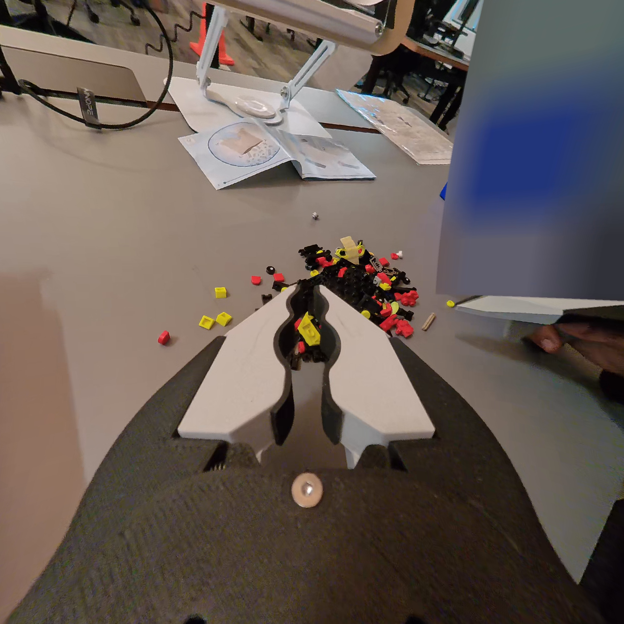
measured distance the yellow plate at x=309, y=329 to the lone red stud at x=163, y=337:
3.9in
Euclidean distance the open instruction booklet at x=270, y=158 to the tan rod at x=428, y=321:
9.9in
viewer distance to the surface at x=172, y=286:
7.8in
